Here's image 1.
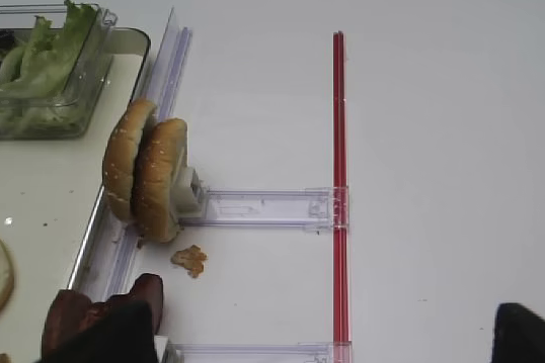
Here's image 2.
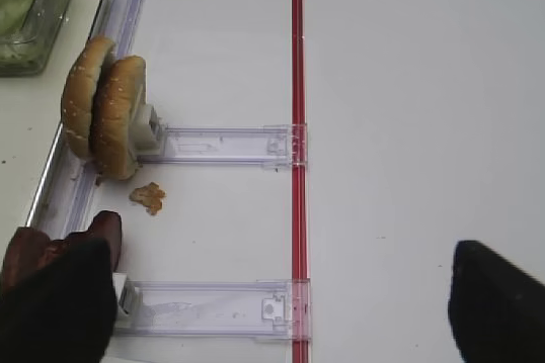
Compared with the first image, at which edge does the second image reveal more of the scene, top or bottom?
Bottom.

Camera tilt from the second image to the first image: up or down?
Up.

